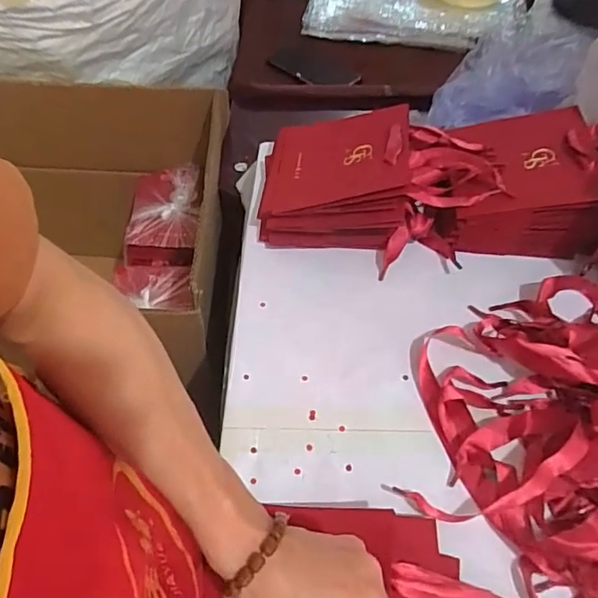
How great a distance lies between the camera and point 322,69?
1074 mm

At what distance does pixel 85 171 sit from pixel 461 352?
0.697 m

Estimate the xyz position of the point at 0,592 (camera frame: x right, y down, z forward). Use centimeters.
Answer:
(-8.7, 8.6, 15.1)

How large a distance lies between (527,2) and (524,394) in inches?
34.52

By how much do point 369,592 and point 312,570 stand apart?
3.2 cm

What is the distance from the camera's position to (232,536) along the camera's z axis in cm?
28.9

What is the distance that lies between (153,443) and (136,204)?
0.619 m

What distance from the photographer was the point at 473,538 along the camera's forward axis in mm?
406

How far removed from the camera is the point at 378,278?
21.79 inches

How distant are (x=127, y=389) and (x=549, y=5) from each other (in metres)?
1.119

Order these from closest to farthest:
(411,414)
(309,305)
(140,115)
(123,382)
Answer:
1. (123,382)
2. (411,414)
3. (309,305)
4. (140,115)

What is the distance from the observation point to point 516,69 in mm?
613

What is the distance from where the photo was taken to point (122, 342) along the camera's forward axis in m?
0.299

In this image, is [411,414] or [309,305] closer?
[411,414]

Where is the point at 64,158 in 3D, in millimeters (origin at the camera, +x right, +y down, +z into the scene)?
(-393, -236, 864)

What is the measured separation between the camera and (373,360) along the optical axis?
0.498 meters

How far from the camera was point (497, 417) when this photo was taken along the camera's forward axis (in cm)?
46.6

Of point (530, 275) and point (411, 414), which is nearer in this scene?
point (411, 414)

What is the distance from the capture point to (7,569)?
0.155m

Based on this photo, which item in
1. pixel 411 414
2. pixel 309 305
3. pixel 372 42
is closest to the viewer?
pixel 411 414

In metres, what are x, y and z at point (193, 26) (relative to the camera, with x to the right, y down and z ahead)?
(-0.175, -0.450, 0.860)

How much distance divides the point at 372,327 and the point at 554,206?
0.207m

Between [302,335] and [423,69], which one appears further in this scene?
[423,69]
